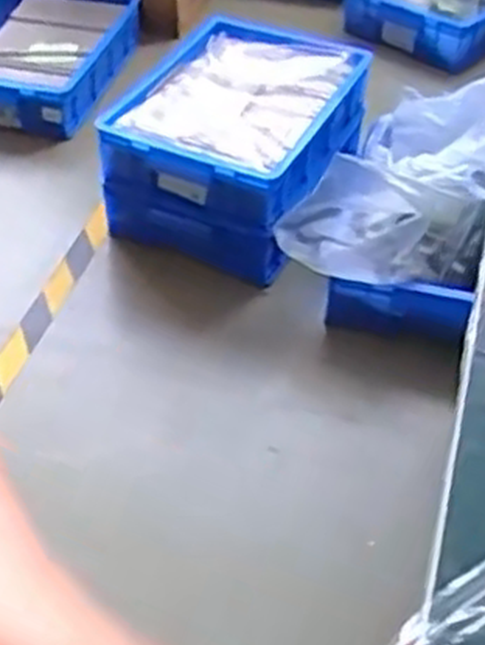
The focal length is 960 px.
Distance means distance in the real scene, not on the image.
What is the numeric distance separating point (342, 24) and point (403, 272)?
87.2 centimetres

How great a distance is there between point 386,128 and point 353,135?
0.07 meters

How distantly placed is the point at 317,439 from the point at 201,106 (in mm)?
542

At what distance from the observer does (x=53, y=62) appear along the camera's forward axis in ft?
5.94

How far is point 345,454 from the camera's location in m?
1.27

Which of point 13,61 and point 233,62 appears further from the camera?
point 13,61

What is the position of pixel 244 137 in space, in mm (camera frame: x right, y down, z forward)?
(3, -279, 1423)

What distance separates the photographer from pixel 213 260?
1.52 metres

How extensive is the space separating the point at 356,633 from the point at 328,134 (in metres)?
0.79

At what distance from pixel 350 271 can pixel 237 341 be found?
0.951 feet

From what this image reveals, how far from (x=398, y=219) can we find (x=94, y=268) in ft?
1.74

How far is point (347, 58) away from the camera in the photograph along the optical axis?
5.021 ft

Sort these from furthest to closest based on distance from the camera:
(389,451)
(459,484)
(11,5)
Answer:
(11,5) > (389,451) > (459,484)

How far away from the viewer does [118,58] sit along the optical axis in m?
2.04

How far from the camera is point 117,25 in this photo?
1944 mm

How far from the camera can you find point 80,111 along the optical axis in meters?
1.81

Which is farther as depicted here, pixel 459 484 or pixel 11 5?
pixel 11 5

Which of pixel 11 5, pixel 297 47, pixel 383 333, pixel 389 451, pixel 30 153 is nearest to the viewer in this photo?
pixel 389 451

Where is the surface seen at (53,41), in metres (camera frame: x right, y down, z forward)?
(-0.373, -0.558, 1.843)

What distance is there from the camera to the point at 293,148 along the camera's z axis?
55.33 inches

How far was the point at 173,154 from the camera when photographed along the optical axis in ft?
4.54

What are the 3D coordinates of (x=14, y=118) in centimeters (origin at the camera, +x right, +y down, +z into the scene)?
(-42.9, -38.5, 176.2)

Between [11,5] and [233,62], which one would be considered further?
[11,5]
